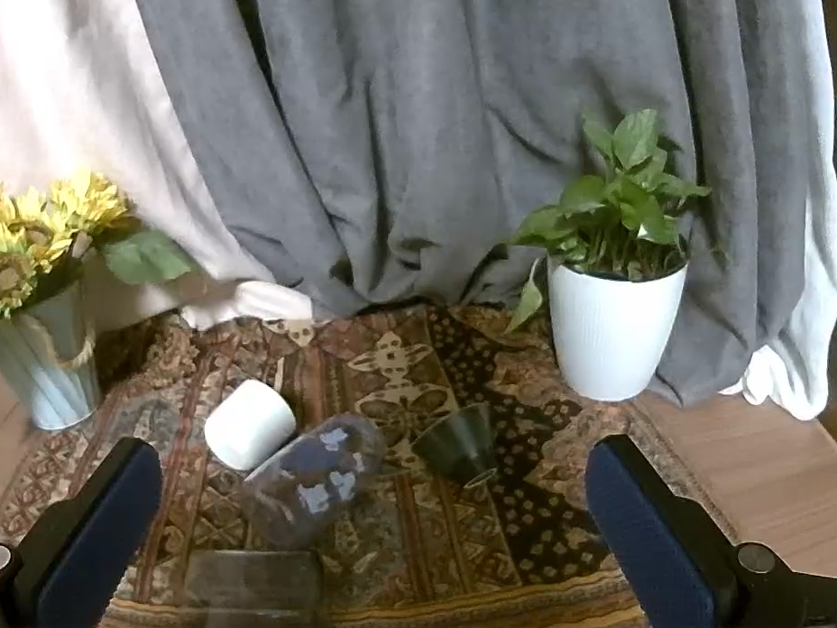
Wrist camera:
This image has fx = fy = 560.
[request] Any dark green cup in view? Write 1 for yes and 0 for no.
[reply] 1
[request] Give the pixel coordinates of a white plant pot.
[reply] (612, 321)
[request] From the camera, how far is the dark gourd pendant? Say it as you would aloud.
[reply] not found
